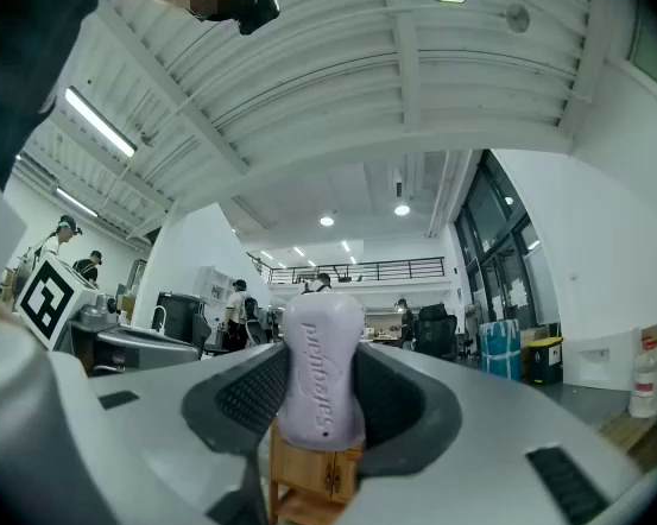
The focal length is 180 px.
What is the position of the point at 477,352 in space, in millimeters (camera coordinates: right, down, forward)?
(3913, 2424, 3719)

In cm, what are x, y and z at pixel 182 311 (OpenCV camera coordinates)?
(-181.0, 63.7, 183.9)

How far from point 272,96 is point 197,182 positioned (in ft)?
5.178

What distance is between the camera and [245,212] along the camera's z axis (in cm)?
619.9

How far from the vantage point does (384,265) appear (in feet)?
21.001

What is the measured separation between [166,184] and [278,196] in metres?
4.049

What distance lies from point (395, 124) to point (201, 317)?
9.475 feet

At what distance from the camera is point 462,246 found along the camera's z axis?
4788 millimetres

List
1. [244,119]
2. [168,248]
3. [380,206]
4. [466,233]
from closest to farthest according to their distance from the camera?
[244,119]
[168,248]
[466,233]
[380,206]

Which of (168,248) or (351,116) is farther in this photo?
(168,248)

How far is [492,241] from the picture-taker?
10.127 feet

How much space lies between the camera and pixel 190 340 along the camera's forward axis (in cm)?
187.0

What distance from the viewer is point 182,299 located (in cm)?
186.7

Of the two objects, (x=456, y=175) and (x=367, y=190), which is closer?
(x=456, y=175)

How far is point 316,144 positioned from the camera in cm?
147.8

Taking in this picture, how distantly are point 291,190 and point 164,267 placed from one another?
4419 mm

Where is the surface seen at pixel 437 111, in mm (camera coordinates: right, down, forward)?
(987, -1337, 1148)

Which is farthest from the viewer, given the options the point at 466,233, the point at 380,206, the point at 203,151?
the point at 380,206

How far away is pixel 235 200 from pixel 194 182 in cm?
410.5

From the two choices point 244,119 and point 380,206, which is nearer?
point 244,119

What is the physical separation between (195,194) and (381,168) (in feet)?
15.074

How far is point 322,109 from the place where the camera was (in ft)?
4.049

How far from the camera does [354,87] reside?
1.040 meters
